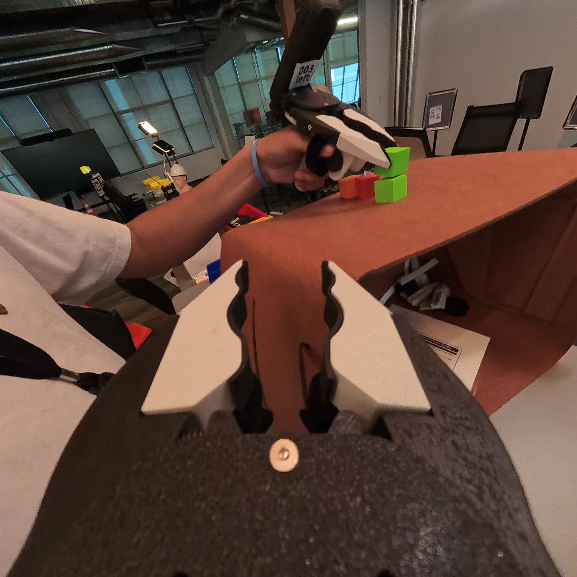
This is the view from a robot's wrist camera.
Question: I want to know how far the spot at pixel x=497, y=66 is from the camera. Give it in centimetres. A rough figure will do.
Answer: 332

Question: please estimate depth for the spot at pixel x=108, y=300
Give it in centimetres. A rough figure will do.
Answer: 300

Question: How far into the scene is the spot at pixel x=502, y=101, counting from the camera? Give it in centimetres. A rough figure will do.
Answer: 344

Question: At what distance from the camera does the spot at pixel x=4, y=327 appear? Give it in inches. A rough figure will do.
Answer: 8

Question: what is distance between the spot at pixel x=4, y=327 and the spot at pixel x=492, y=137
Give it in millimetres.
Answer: 3220

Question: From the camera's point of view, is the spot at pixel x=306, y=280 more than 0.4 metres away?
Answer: no

